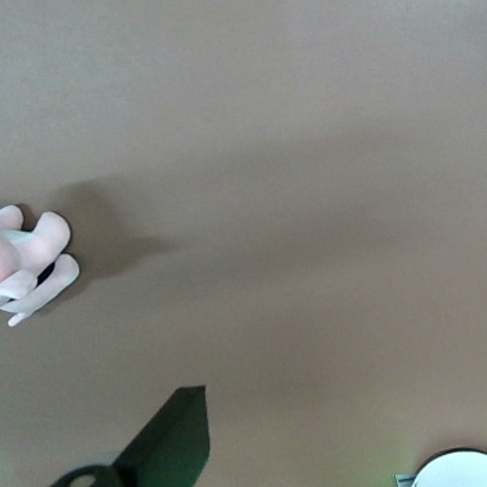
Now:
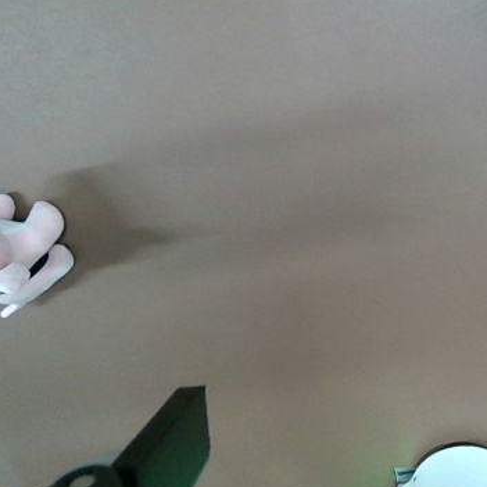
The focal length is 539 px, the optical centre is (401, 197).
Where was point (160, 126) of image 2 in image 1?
[163, 138]
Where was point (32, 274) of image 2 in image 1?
[40, 281]
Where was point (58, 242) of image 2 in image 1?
[65, 251]
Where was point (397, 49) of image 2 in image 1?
[391, 60]
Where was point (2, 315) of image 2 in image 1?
[9, 324]
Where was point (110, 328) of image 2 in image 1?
[114, 337]
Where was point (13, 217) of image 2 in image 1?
[21, 227]
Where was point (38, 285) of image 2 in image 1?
[45, 293]
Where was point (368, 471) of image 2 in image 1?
[369, 478]
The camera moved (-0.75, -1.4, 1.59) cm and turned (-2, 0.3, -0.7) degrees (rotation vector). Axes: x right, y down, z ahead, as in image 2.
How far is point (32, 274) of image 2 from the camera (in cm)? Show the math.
Match in image 1: (40, 281)
Lens distortion: too large to triangulate
Estimated depth ≈ 59.6 cm
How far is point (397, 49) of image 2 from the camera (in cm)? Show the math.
Match in image 1: (391, 60)
Lens distortion: small
Without the rotation = (391, 60) rotated by (2, -0.3, 0.7) degrees = (390, 40)
Shift in y = 40 − 49 = -9 px, too small to triangulate
Estimated depth ≈ 56.4 cm
